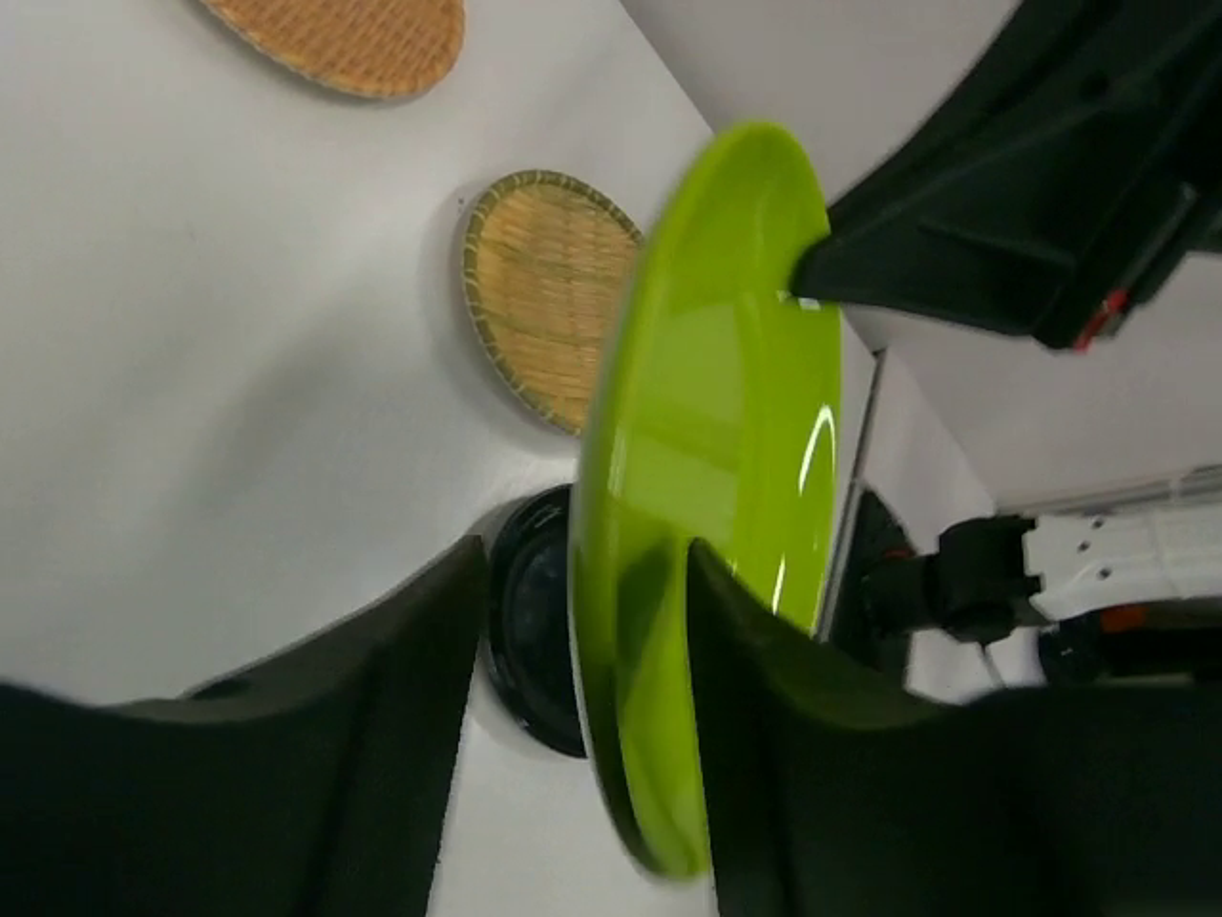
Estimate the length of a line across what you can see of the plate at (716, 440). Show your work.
Actual span ≈ 13.8 cm
Edges: (649, 867), (766, 123)
Apparent span = √((766 − 649)² + (867 − 123)²) = 753 px
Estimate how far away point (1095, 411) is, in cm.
77.6
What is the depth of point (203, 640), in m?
0.29
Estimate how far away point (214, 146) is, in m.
0.34
